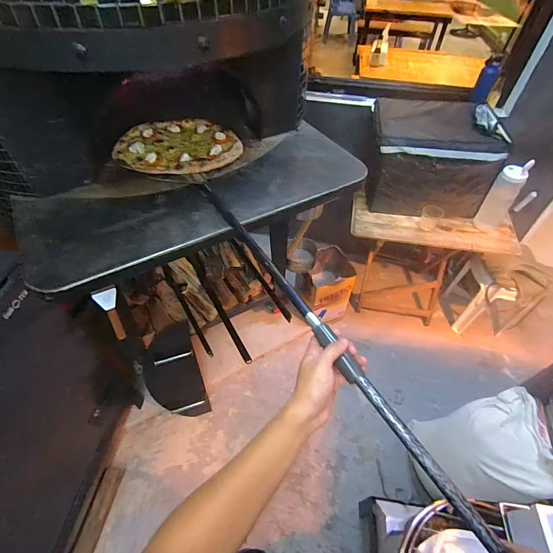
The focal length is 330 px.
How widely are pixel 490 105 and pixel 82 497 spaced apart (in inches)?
90.03

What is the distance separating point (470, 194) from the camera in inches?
53.46

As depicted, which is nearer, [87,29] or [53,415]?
[87,29]

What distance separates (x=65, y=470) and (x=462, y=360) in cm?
197.0

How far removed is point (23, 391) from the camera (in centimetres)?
107.9

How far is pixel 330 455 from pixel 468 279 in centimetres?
119.6

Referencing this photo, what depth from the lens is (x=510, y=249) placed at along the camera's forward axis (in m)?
1.309

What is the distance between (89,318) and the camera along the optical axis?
52.57 inches

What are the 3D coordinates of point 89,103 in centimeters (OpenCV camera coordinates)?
(-44.9, -41.6, 78.3)

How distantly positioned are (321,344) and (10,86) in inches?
30.60

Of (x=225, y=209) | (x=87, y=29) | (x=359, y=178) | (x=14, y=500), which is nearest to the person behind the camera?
(x=87, y=29)

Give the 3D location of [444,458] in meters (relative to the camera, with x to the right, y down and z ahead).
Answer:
(0.648, 0.703, 1.259)

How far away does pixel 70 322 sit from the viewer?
126.3 cm

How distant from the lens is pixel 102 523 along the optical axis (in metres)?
1.239

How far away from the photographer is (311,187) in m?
0.794

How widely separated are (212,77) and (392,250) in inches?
58.84

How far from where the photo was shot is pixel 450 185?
1358mm

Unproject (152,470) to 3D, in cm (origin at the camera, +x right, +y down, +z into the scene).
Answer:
(-54.0, 84.7, 142.3)

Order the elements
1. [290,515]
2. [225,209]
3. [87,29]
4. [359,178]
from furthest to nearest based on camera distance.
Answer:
[290,515]
[359,178]
[225,209]
[87,29]

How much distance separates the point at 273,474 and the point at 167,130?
0.892 meters

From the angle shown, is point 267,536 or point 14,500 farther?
point 267,536

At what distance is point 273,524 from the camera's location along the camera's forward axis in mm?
1295

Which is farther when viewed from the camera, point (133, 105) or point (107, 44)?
point (133, 105)
